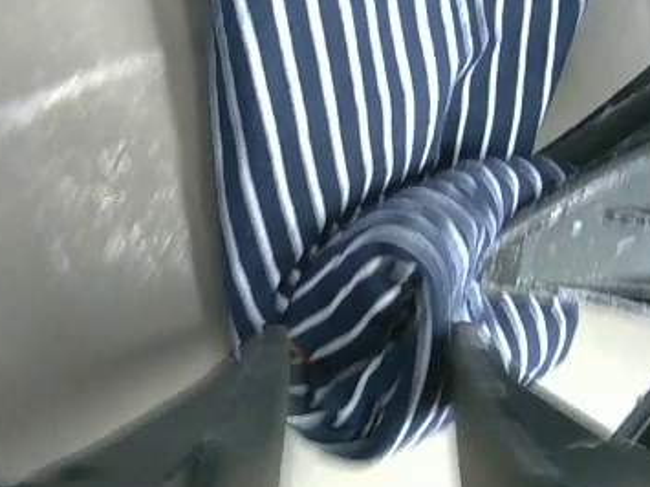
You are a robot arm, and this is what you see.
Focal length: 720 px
Prompt: Please find the distance between the underwear seen at (x=374, y=48) and the gripper's fingertips. Report lengths in mm.
Response: It's 61 millimeters.

